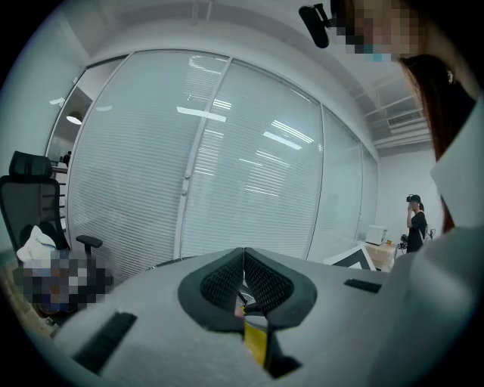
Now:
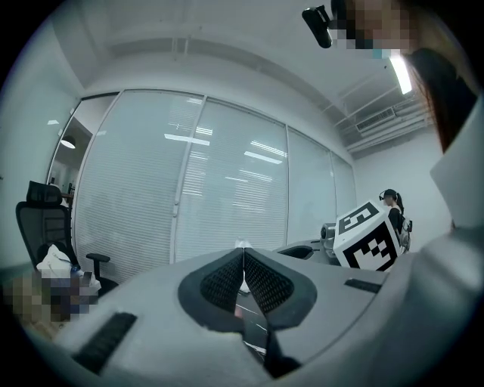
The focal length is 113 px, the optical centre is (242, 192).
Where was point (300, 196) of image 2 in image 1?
[332, 185]
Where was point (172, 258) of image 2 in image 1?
[178, 245]
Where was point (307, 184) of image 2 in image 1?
[339, 174]
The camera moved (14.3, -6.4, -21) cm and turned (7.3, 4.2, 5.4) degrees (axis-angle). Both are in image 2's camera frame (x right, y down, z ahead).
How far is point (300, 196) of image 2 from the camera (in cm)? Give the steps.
Same point in image 1: (332, 185)
Lens distortion: too large to triangulate
Depth by eye ≈ 125.1 cm
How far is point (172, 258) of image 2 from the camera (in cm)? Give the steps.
Same point in image 1: (178, 245)
Lens distortion: too large to triangulate
Depth by eye ≈ 74.2 cm
